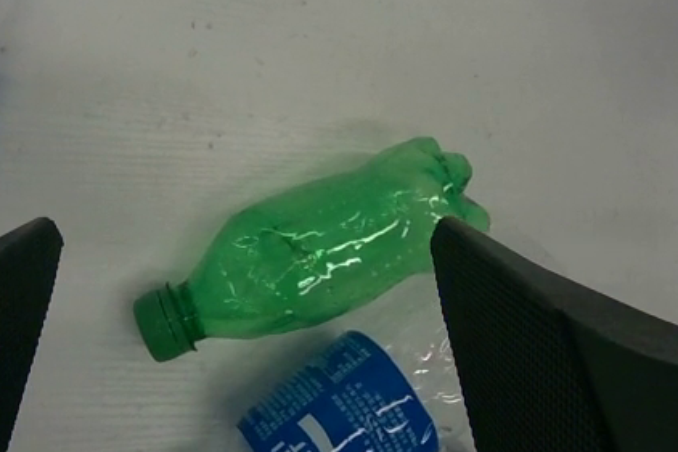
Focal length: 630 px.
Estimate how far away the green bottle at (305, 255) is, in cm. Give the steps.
Actual span ~ 15.2 cm
Edges: (139, 324), (461, 191)
Span in the image = sqrt((461 - 139)**2 + (324 - 191)**2) = 348 px
Depth = focal length * actual span / span in the image = 630 * 15.2 / 348 = 27.5 cm
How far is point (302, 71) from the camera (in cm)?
32.0
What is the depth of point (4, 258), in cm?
12.1
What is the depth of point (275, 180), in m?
0.311
